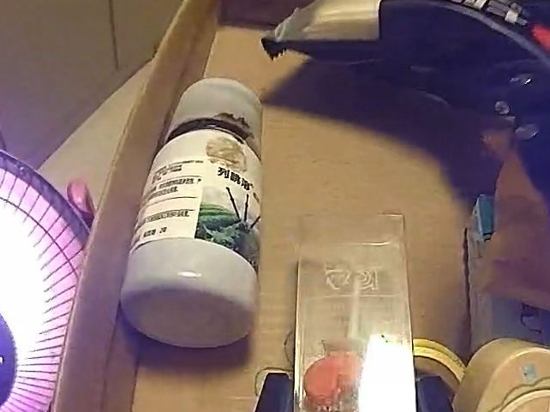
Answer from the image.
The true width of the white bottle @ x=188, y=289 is 3.1 centimeters.
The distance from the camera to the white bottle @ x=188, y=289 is 11.4 centimeters.
